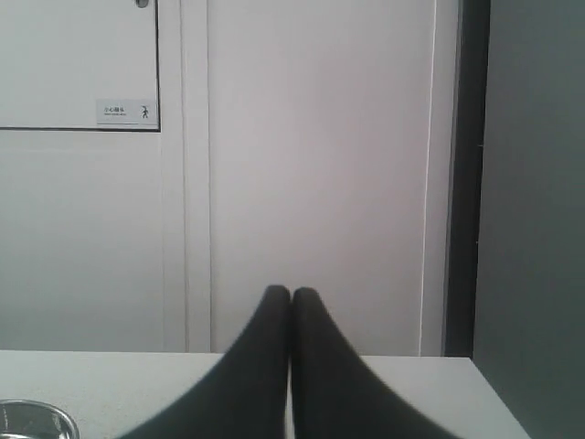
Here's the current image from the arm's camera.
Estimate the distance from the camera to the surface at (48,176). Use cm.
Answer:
Approximately 118.4 cm
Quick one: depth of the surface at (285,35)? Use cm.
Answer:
Approximately 110.9 cm
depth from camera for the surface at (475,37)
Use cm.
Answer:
Approximately 103.6 cm
